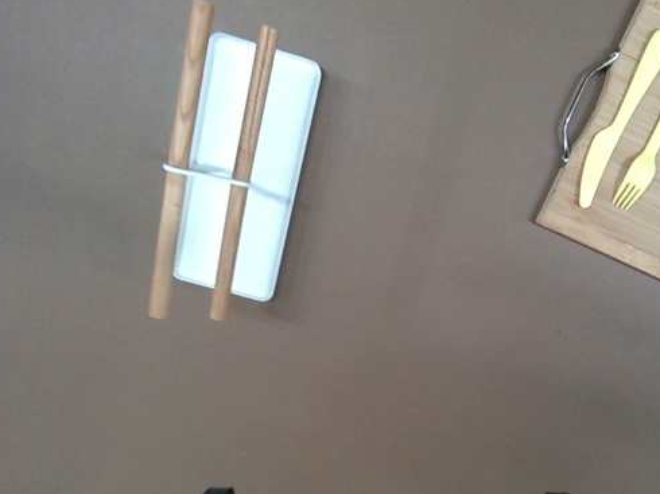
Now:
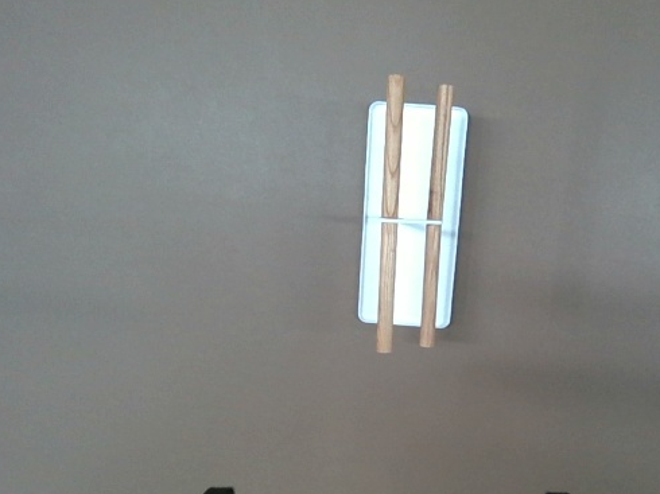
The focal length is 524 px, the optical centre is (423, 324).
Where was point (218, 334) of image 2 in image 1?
[9, 260]
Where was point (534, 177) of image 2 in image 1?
[386, 156]
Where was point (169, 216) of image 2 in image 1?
out of view
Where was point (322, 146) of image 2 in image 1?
[153, 70]
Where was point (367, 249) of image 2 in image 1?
[189, 199]
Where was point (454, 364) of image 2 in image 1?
[273, 341]
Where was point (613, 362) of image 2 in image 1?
[442, 370]
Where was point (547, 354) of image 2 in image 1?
[374, 349]
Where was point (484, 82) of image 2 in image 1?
[346, 39]
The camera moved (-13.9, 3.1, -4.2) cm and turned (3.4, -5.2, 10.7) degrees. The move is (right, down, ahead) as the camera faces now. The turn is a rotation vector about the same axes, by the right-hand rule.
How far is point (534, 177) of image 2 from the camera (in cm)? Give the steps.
Same point in image 1: (386, 156)
Lens distortion: small
Corrected for the turn = (386, 156) rotated by (-3.4, 5.2, -10.7) degrees = (407, 195)
Shift in x = 407 − 534 = -127 px
Pixels from centre = 407 − 423 = -16 px
Depth = (focal length × move right − pixels from centre × move ahead) / shift = (524 × (-13.9) − (-16) × (-4.2)) / (-127) = (-7283.6 − 67.2) / (-127) = -7350.8 / (-127) = 57.9 cm
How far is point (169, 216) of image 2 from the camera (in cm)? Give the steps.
Same point in image 1: out of view, so can't triangulate
Depth ≈ 58.9 cm
